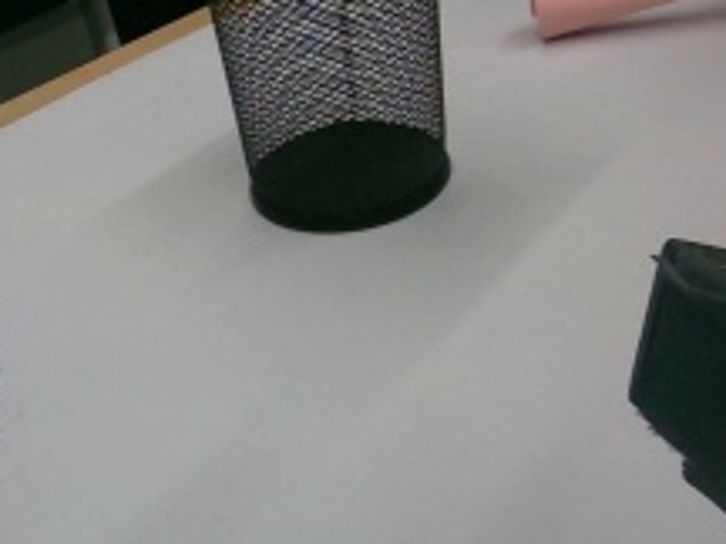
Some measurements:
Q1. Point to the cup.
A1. (341, 62)

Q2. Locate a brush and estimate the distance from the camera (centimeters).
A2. no brush in this image

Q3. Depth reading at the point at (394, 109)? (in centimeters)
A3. 27.4 centimeters

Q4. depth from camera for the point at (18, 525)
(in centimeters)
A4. 18.2 centimeters

